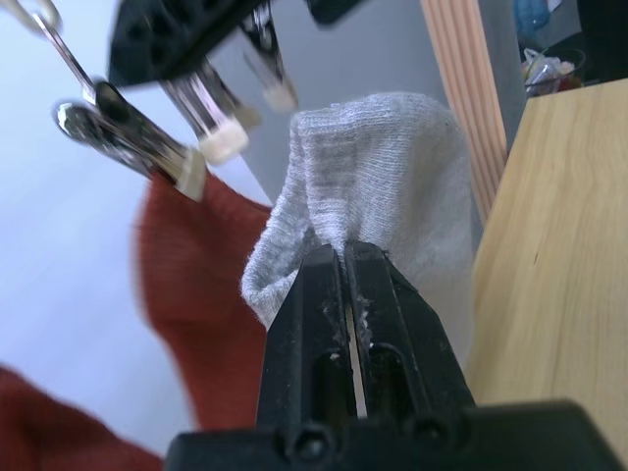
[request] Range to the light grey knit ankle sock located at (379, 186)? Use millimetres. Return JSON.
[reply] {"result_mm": 111}
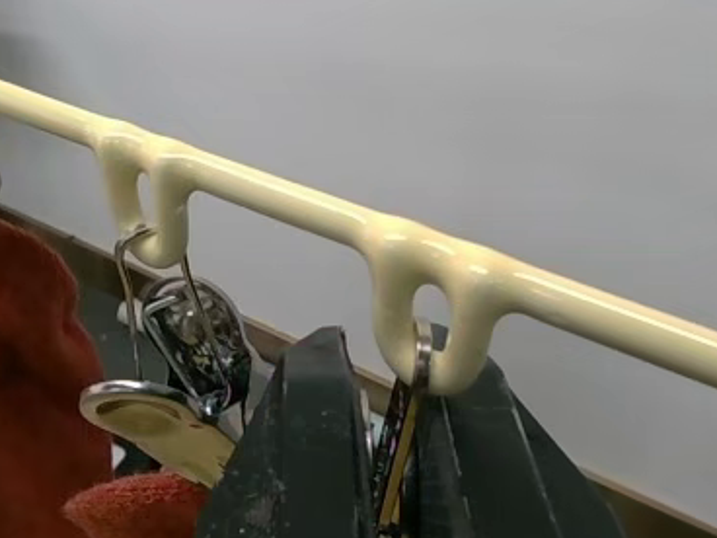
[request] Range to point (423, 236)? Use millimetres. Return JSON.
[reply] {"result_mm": 79}
